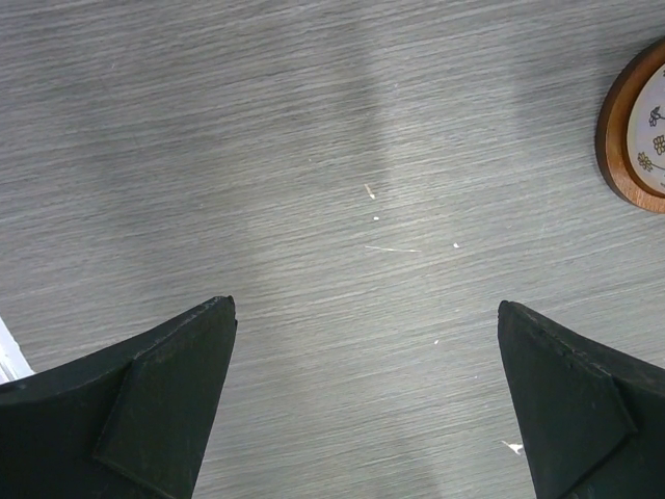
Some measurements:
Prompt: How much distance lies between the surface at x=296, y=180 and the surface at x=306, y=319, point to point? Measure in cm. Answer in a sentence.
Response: Going straight from the surface at x=296, y=180 to the surface at x=306, y=319 covers 9.5 centimeters.

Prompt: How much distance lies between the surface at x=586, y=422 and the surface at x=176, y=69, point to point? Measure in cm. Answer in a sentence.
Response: Going straight from the surface at x=586, y=422 to the surface at x=176, y=69 covers 25.0 centimeters.

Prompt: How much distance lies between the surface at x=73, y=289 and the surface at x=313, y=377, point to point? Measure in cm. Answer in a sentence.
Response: Going straight from the surface at x=73, y=289 to the surface at x=313, y=377 covers 16.5 centimeters.

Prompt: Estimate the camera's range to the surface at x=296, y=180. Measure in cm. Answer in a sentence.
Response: The surface at x=296, y=180 has a depth from the camera of 27.2 centimeters.

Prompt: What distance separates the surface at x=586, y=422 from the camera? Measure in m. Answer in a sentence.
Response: The surface at x=586, y=422 sits 0.084 meters from the camera.

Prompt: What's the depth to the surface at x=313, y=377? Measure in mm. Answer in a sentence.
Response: From the viewpoint of this photo, the surface at x=313, y=377 is 323 millimeters away.

